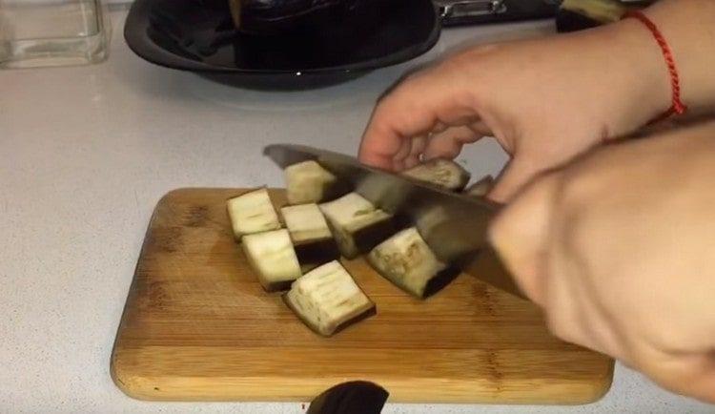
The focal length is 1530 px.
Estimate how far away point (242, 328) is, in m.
0.808
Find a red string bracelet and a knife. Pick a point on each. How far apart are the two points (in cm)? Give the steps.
Red string bracelet: at (668, 62), depth ≈ 80.7 cm
Knife: at (421, 209), depth ≈ 84.8 cm
Difference in the image plane ≈ 15.0 cm
Depth difference = 84.8 − 80.7 = 4.1 cm
Straight-line distance = √(difference in the image plane² + depth difference²) = √(15.0² + 4.1²) = 15.6 cm
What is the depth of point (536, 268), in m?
0.686
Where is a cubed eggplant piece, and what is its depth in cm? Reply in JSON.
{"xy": [328, 300], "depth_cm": 80.8}
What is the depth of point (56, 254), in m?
0.869
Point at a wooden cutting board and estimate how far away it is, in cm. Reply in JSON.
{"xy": [287, 361], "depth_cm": 78.6}
